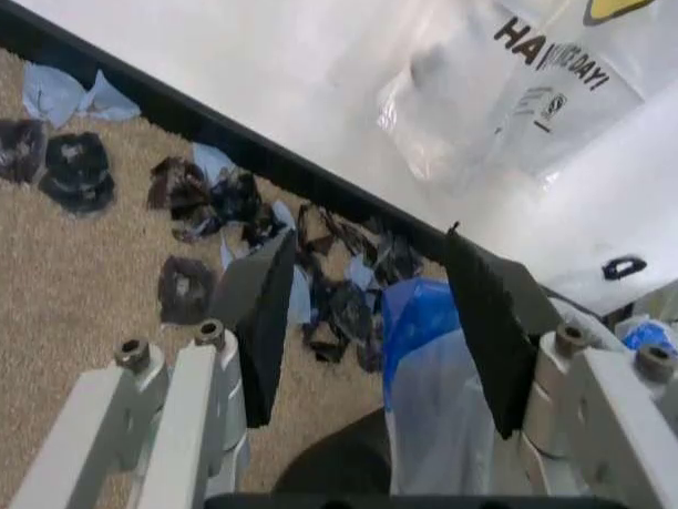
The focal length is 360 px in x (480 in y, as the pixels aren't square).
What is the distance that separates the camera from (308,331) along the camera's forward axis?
17.02 inches

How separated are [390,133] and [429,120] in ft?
0.119

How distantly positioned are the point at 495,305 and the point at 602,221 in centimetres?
51.7

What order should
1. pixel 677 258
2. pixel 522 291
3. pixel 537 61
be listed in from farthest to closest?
pixel 677 258 → pixel 537 61 → pixel 522 291

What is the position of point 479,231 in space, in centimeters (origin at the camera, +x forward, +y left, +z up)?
(53.6, -21.0, 2.6)

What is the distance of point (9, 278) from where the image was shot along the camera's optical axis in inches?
12.69

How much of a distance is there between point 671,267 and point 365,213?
497 millimetres

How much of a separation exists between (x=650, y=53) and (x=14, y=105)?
0.612 meters

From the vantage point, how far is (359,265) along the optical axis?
0.500 m

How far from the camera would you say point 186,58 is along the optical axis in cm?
38.7

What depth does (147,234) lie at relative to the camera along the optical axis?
0.387 m

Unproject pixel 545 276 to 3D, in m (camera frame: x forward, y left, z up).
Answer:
(0.603, -0.349, -0.028)

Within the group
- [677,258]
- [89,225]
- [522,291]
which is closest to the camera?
[522,291]

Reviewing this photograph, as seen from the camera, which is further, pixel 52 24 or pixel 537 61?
pixel 52 24

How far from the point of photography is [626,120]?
0.394 meters

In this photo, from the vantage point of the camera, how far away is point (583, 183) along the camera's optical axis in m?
0.460

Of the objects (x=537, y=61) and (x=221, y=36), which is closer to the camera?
(x=537, y=61)

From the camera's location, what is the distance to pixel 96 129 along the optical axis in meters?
0.399

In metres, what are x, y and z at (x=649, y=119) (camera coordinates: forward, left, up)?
(0.395, -0.345, 0.112)

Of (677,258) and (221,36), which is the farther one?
(677,258)

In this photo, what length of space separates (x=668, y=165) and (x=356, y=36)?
0.401 m

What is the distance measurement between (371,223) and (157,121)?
29.2 cm

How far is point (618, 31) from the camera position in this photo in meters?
0.304
